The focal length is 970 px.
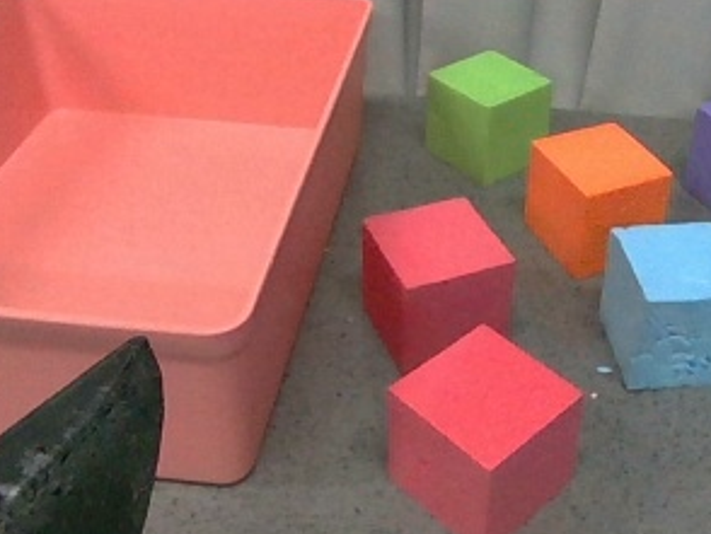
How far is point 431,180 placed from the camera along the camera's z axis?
0.64m

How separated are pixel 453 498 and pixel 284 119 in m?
0.35

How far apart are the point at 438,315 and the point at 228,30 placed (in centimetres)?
28.1

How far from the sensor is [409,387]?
404mm

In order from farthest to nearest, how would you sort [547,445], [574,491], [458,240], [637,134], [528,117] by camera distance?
[637,134] → [528,117] → [458,240] → [574,491] → [547,445]

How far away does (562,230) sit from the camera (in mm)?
553

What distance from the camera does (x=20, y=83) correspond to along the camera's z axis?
2.159ft

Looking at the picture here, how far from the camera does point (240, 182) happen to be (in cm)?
63.1

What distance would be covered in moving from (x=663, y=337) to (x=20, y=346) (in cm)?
28.6

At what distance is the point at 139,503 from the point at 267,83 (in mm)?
589

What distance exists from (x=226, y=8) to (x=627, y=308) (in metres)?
0.33

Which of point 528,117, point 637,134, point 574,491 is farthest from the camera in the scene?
point 637,134

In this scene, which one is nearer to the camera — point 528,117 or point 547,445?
point 547,445

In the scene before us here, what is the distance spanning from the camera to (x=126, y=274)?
55.9 centimetres

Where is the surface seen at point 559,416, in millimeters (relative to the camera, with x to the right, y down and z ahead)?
(84, 61, 393)

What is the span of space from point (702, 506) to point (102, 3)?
0.48 metres

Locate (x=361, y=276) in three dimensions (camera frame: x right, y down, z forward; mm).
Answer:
(4, 5, 520)

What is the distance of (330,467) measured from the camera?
449 millimetres

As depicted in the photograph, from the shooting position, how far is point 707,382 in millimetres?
481

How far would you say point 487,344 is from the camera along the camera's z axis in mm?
424

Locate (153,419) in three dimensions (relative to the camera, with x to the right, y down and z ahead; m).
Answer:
(-0.020, 0.015, 0.103)

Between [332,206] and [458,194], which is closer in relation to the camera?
[332,206]
